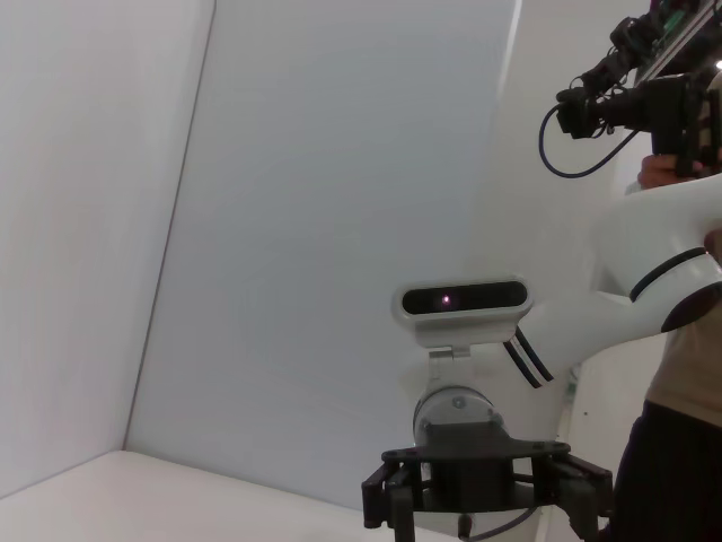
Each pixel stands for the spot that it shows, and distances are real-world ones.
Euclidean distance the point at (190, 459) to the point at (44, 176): 405 mm
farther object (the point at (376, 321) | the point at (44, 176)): the point at (376, 321)
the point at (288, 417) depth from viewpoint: 854 mm
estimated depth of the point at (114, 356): 814 mm
